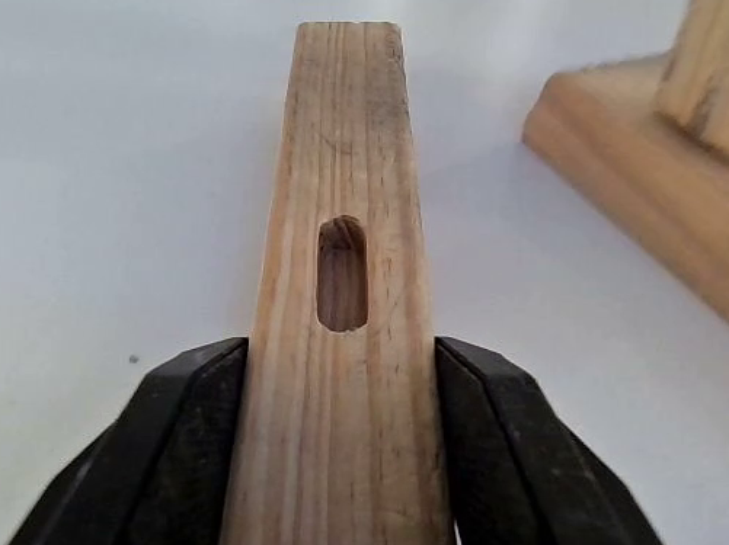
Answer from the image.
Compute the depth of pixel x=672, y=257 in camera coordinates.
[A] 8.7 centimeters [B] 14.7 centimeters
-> [B] 14.7 centimeters
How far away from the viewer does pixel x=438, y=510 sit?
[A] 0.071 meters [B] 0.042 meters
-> [A] 0.071 meters
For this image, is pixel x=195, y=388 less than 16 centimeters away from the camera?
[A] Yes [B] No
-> [A] Yes
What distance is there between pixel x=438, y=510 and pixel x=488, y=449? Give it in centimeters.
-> 1.6 centimeters.
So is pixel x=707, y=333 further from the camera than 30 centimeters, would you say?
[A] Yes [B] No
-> [B] No
